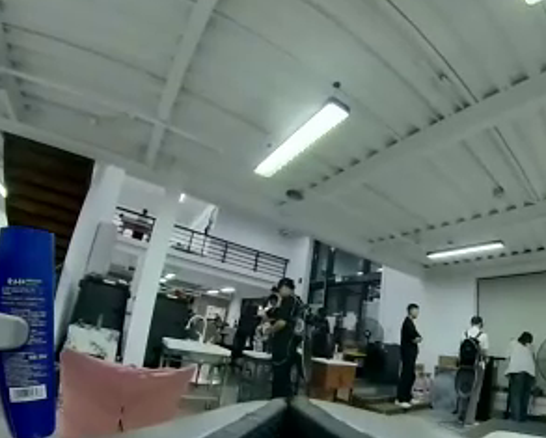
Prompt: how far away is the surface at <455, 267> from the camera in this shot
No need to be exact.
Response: About 4.6 m.

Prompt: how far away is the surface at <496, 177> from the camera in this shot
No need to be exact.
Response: About 2.5 m.

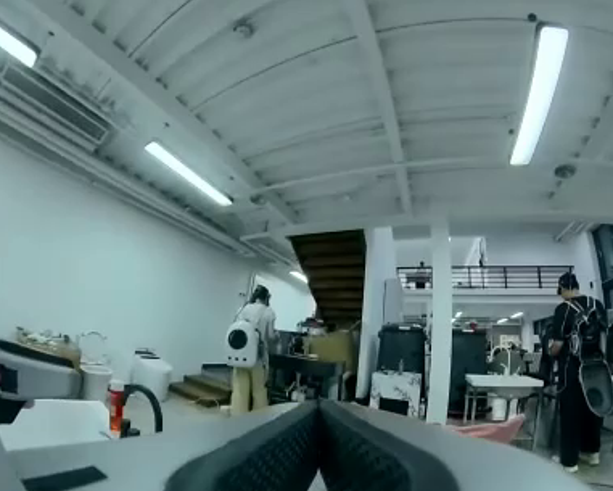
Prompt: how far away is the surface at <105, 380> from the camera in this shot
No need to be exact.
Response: About 2.1 m.

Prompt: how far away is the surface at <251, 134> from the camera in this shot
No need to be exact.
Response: About 2.4 m.

